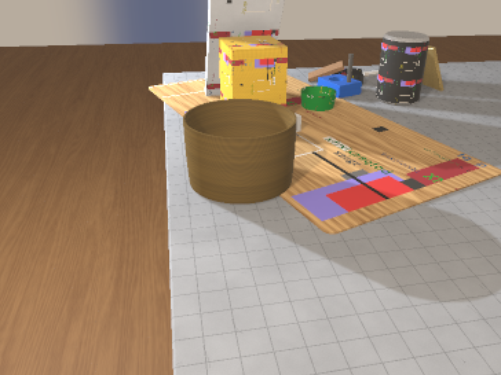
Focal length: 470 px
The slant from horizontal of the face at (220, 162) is 89°.
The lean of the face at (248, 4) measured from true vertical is 26°.
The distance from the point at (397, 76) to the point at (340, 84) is 96 mm.
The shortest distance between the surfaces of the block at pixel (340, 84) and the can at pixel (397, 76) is 26 mm.
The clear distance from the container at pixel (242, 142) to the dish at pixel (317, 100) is 193 mm.
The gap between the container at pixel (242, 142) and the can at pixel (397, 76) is 299 mm.
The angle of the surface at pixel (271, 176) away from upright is 2°.
